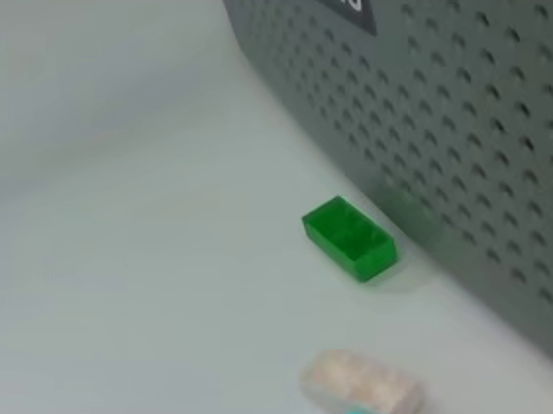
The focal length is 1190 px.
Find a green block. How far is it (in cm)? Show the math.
Location: (353, 242)
Edges: (332, 258), (368, 219)
Size in the image = √((368 − 332)² + (258 − 219)²) = 53 px
Physical size ≈ 1.7 cm
Depth = focal length × physical size / size in the image = 1190 × 1.7 / 53 = 38.2 cm
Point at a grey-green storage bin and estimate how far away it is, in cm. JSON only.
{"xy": [489, 28], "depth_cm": 26.1}
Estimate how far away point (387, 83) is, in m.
0.332
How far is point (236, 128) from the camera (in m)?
0.471
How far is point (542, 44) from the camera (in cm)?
24.6
